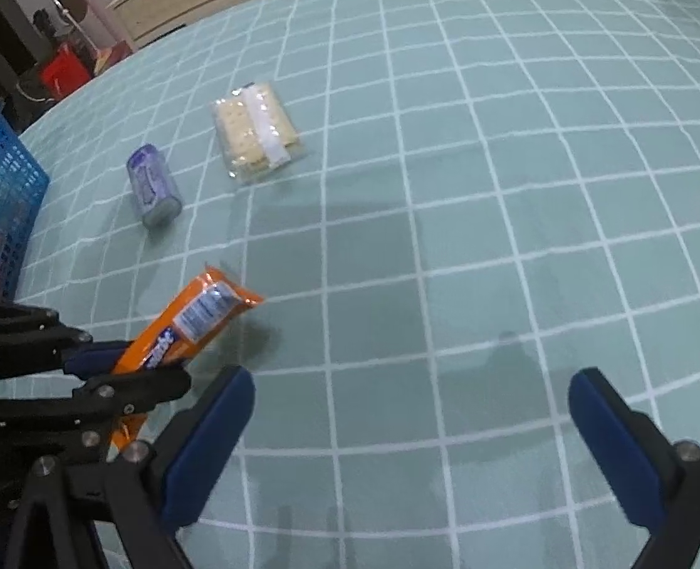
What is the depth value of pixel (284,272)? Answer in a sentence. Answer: From the lens, pixel (284,272) is about 206 millimetres away.
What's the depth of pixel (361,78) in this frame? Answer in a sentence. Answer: Relative to the camera, pixel (361,78) sits at a depth of 255 millimetres.
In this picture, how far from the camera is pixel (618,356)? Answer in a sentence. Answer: In this image, the depth of pixel (618,356) is roughly 140 millimetres.
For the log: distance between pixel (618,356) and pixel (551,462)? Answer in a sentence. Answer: The distance separating pixel (618,356) and pixel (551,462) is roughly 57 millimetres.
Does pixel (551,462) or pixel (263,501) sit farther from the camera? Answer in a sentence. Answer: Of pixel (551,462) and pixel (263,501), the more distant from the viewpoint is pixel (263,501).
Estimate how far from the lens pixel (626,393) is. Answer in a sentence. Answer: Seen from the camera, pixel (626,393) lies at a depth of 133 millimetres.
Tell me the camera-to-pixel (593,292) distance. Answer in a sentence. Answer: The distance between the lens and pixel (593,292) is 154 millimetres.
